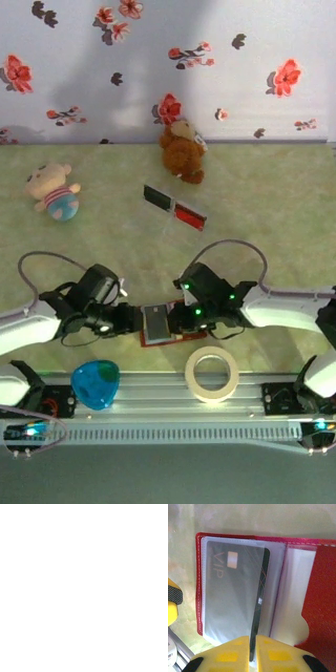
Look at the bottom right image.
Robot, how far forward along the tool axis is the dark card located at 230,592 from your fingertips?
2.3 centimetres forward.

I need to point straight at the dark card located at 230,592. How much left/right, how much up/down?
1.7 centimetres to the left and 2.6 centimetres up, roughly.

